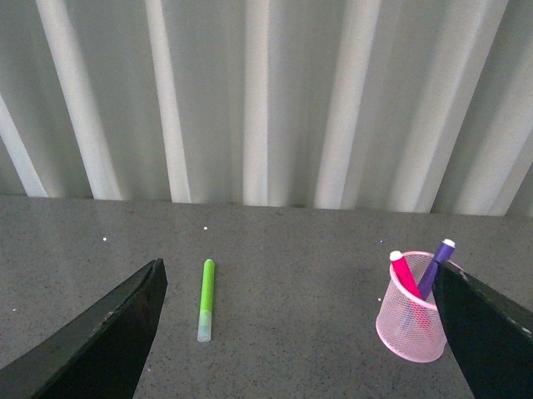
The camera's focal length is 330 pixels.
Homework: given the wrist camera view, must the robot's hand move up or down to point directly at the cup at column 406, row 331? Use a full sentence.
From the wrist cam's viewpoint, getting the tool on the cup at column 406, row 331 means going down.
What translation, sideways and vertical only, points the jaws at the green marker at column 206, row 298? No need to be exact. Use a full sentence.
Before approaching the green marker at column 206, row 298, the arm must first move 89 millimeters to the left and 260 millimeters down.
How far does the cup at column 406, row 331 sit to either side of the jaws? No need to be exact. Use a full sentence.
The horizontal offset in the image from the tool tip to the cup at column 406, row 331 is 150 millimeters to the right.
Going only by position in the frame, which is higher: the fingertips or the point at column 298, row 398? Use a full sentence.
The fingertips are higher in the frame.
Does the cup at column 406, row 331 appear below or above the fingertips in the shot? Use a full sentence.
The cup at column 406, row 331 appears below the fingertips in the shot.
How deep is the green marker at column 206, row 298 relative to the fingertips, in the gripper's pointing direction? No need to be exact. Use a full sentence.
Looking down the gripper's axis, the fingertips are behind the green marker at column 206, row 298 by 244 millimeters.
